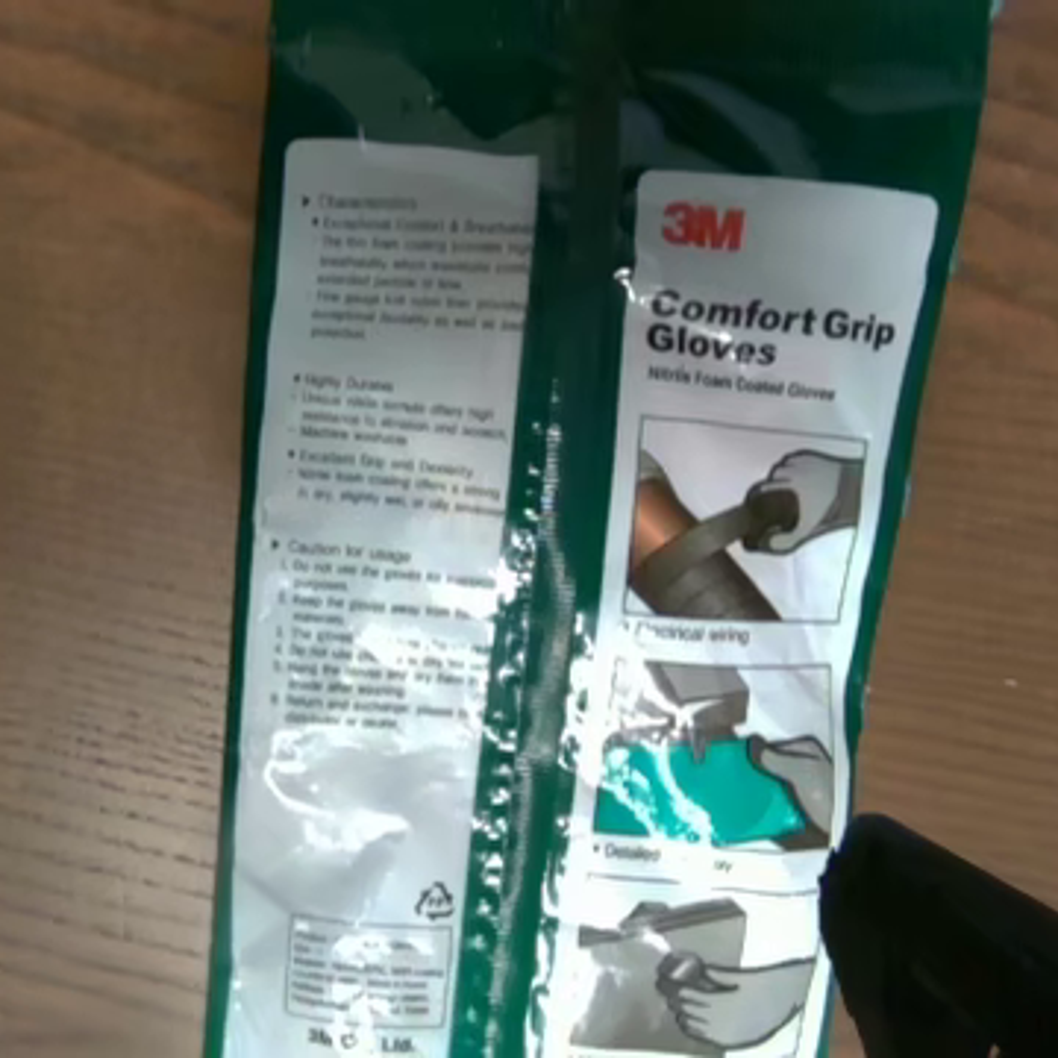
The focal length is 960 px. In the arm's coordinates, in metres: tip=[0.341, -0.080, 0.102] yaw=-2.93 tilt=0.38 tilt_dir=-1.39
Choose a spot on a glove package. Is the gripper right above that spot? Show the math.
Glove package: pixel (612, 201)
Spot straight below the gripper: (377, 657)
Offset right in the image ≈ 0.044 m
Offset up in the image ≈ 0.089 m
Image right, in the arm's axes = (cos(yaw), sin(yaw)) = (cos(-2.93), sin(-2.93)) = (-0.978, -0.210)
Image up, in the arm's axes = (-sin(yaw), cos(yaw)) = (0.210, -0.978)
Move = offset right × image right + offset up × image up = 0.044 × (-0.978, -0.210) + 0.089 × (0.210, -0.978) = (-0.024, -0.096) m
Goal = tip + move = (0.341, -0.080) + (-0.024, -0.096) = (0.317, -0.176) m
Length of the move = √((-0.024)² + (-0.096)²) = 0.099 m
Lined up (within 0.02 m)? 0.099 ≥ 0.02, so no
